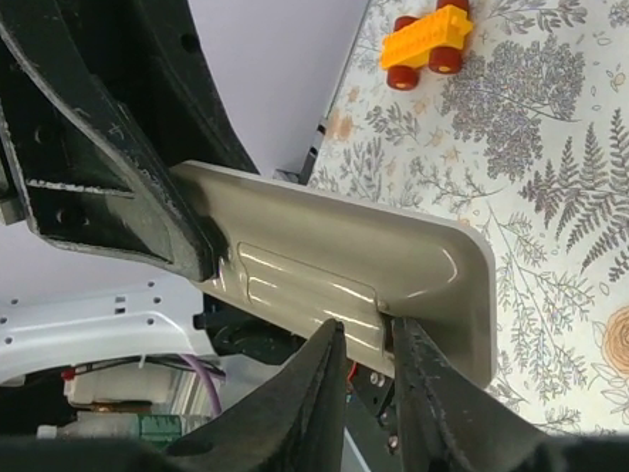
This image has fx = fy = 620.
depth at point [159, 427] - 800 millimeters
depth at the orange toy car at pixel [426, 43] - 511 millimeters
depth at point [232, 144] - 219 millimeters
depth at point [594, 2] - 391 millimeters
depth at point [124, 36] - 237 millimeters
depth at point [523, 124] - 431 millimeters
